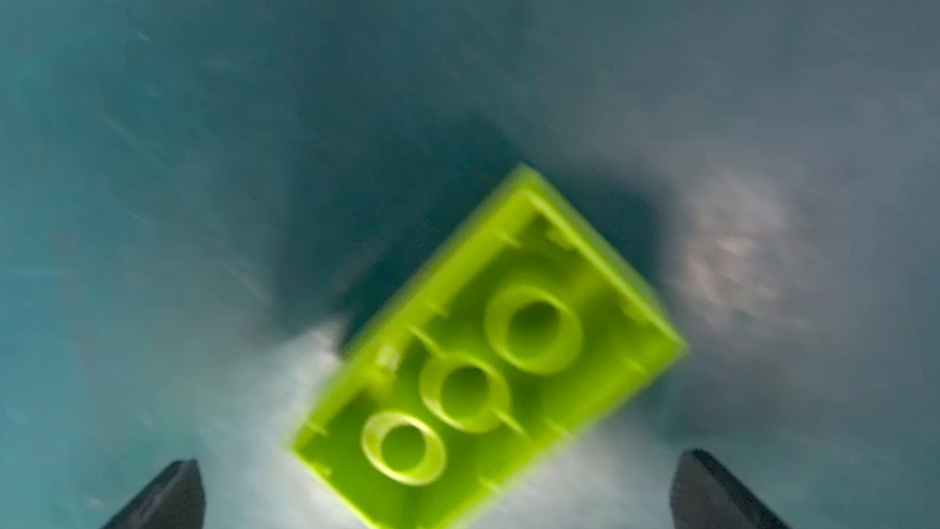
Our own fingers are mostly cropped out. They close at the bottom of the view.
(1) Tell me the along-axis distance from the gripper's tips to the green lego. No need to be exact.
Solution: roughly 5 mm
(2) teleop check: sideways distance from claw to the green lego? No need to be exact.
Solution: 19 mm right
